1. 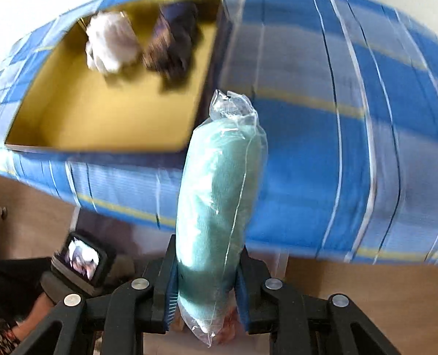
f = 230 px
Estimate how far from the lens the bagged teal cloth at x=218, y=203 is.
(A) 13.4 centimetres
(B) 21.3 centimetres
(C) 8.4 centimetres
C
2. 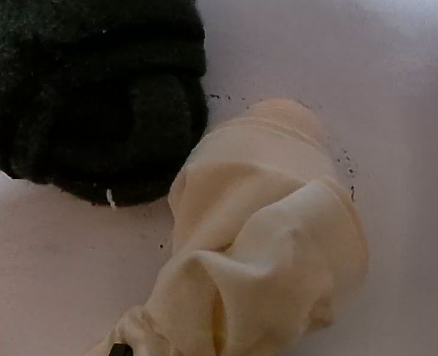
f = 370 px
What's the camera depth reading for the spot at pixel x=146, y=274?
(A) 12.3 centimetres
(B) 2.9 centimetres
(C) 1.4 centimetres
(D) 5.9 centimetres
A
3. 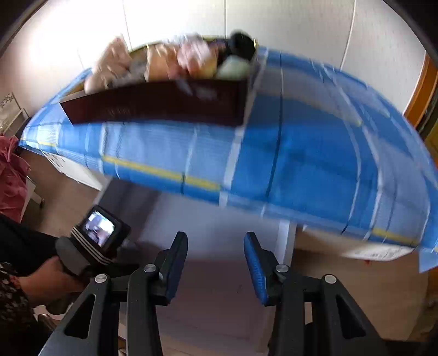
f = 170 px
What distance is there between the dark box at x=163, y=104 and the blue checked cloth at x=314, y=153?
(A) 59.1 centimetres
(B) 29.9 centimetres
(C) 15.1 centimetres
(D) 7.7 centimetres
C
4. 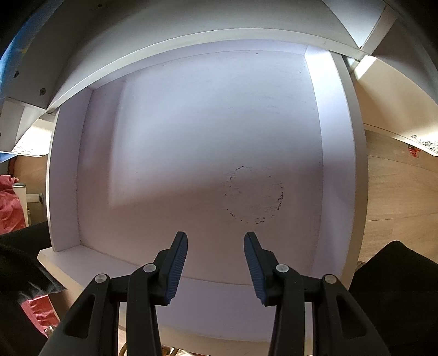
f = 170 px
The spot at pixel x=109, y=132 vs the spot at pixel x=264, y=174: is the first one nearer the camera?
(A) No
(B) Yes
A
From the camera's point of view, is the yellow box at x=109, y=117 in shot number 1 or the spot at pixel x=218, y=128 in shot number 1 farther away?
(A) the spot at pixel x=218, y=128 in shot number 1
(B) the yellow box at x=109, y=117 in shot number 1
B
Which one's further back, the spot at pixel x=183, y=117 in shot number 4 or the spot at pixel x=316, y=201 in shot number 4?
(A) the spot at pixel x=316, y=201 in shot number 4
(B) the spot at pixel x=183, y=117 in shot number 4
B
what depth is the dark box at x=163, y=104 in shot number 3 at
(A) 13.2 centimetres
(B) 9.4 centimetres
A
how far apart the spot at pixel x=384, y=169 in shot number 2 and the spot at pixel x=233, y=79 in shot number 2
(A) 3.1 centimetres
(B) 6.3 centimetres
B
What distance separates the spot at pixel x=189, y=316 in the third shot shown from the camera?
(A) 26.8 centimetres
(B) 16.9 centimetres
A
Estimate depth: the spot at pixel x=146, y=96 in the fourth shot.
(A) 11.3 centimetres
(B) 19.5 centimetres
B
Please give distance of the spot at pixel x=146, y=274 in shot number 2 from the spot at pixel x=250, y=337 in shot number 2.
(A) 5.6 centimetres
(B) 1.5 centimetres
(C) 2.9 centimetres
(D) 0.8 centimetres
A
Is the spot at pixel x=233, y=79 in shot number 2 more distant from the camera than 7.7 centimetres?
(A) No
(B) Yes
B
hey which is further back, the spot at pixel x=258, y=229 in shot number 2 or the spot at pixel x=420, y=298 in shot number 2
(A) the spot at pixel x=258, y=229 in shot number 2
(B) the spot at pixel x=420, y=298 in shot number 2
B
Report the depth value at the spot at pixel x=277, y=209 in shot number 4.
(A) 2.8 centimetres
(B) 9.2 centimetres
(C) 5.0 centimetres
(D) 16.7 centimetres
D
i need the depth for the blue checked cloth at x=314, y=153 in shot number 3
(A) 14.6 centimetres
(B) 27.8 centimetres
A
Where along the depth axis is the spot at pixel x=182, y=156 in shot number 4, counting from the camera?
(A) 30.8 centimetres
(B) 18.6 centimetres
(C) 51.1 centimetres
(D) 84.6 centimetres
B
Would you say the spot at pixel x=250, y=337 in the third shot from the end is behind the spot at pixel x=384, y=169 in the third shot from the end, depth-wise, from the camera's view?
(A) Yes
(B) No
B
